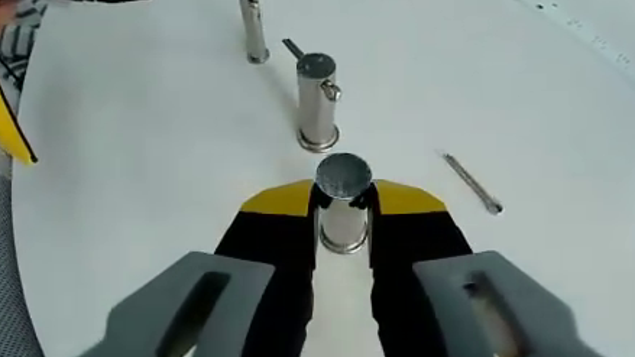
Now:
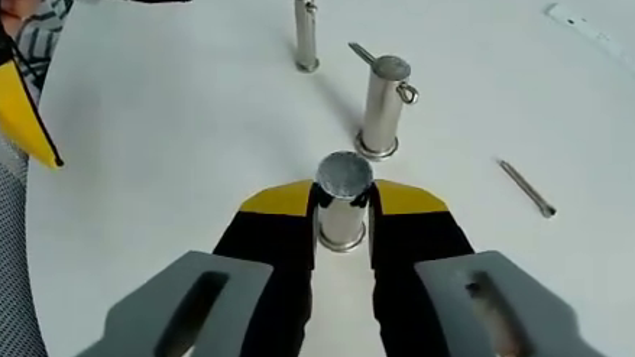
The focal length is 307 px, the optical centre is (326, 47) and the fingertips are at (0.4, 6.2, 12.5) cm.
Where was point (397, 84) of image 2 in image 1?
[321, 82]
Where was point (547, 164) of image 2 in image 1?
[497, 158]
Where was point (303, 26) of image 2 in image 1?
[249, 20]
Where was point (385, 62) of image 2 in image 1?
[310, 60]
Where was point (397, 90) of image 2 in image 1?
[322, 87]
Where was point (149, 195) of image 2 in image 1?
[122, 191]
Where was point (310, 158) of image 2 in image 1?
[265, 151]
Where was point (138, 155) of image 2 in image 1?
[109, 152]
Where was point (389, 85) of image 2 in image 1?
[317, 83]
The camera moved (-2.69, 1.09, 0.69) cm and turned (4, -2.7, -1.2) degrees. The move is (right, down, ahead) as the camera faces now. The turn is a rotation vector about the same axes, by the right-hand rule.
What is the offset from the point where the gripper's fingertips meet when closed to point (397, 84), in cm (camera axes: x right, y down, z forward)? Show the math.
Match in image 1: (321, 82)
Lens distortion: small
With the camera's turn undone = (321, 82) rotated by (-4, 2.7, 1.2) degrees = (335, 104)
Parallax in x = 335 - 397 = -62 px
Pixels from centre = 335 - 326 = 9 px
Depth = (focal length × move right - pixels from centre × move ahead) / parallax = (307 × (-2.69) - 9 × 0.69) / (-62) = (-825.83 - 6.21) / (-62) = -832.04 / (-62) = 13.4 cm
Right of the camera = (x - centre x) × depth / focal length = (397 - 326) × 13.4 / 307 = 3.1 cm
Down from the camera = (y - centre y) × depth / focal length = (84 - 47) × 13.4 / 307 = 1.6 cm
From the fingertips = (right, down, depth) - fingertips = (3.1, 1.6, 13.4) - (0.4, 6.2, 12.5) = (2.7, -4.6, 0.9) cm
Between the fingers? no
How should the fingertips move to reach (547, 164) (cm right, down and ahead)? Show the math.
Match in image 1: (497, 158)
Lens distortion: too large to triangulate
Depth ≈ 15.8 cm
Right of the camera ≈ 15.1 cm
Down from the camera ≈ 8.0 cm
From the fingertips = (right, down, depth) - fingertips = (15.1, 8.0, 15.8) - (0.4, 6.2, 12.5) = (14.7, 1.8, 3.3) cm
Between the fingers? no
